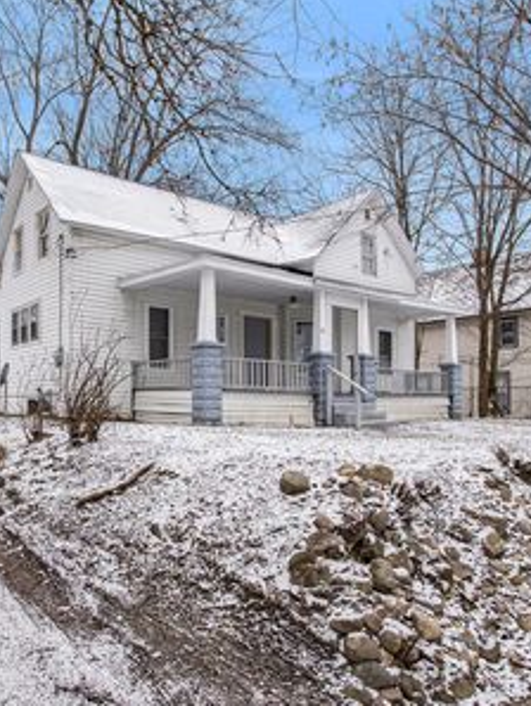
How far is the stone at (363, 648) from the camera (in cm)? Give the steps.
Opposite edges: (343, 651), (384, 651)
Physical size ≈ 23.0 cm
Size in the image = 384 - 343 = 41 px
Focal length ≈ 650 px
Distance from the camera = focal length * physical size / size in the image = 650 * 23.0 / 41 = 364.6 cm
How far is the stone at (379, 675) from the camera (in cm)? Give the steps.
Opposite edges: (354, 673), (400, 673)
Physical size ≈ 24.7 cm
Size in the image = 400 - 354 = 46 px
Distance from the camera = focal length * physical size / size in the image = 650 * 24.7 / 46 = 349.0 cm
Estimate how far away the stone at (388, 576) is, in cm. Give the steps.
Opposite edges: (385, 560), (386, 593)
Physical size ≈ 21.1 cm
Size in the image = sqrt((386 - 385)^2 + (593 - 560)^2) = 33 px
Distance from the camera = focal length * physical size / size in the image = 650 * 21.1 / 33 = 415.6 cm
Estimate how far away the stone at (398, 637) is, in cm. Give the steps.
Opposite edges: (380, 628), (413, 647)
Physical size ≈ 21.2 cm
Size in the image = sqrt((413 - 380)^2 + (647 - 628)^2) = 38 px
Distance from the camera = focal length * physical size / size in the image = 650 * 21.2 / 38 = 362.6 cm
